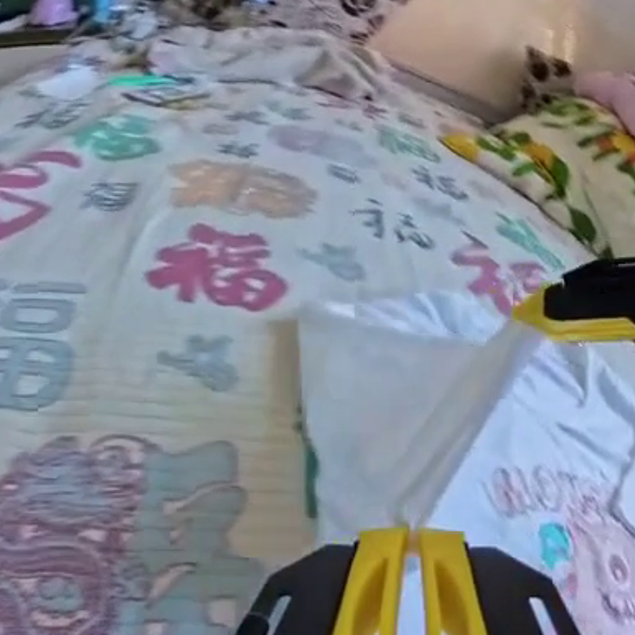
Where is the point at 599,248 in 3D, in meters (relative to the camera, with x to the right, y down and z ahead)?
(0.674, -0.226, 1.058)

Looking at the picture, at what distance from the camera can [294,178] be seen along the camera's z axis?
0.737m

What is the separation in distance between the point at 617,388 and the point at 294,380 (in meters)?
0.448

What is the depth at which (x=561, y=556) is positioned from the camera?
0.315 meters

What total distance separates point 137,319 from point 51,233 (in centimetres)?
18.7

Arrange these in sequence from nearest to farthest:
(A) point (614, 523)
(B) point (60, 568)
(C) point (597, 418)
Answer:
1. (B) point (60, 568)
2. (A) point (614, 523)
3. (C) point (597, 418)

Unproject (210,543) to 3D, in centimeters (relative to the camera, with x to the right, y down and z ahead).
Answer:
(-7.2, 13.4, 26.6)

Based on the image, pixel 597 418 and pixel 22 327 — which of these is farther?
pixel 597 418

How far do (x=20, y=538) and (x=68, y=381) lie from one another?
0.131 meters

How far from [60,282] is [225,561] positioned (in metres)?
0.318

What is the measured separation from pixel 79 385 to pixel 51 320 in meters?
0.086

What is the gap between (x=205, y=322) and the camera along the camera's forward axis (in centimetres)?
42.8

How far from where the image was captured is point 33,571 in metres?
0.226

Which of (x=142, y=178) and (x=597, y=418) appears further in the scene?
(x=142, y=178)

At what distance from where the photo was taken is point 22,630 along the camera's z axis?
19.8 cm

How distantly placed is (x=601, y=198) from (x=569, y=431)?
895 mm

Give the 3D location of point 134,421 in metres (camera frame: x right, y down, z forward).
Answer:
(-0.135, 0.066, 0.328)

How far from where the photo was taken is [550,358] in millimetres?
547

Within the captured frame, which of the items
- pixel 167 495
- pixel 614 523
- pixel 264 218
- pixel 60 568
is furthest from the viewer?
pixel 264 218

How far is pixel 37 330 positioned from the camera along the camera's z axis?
37.9cm

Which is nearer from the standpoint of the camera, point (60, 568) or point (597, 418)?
point (60, 568)

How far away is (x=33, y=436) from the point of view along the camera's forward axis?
0.986ft

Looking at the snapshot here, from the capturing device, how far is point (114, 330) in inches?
15.63
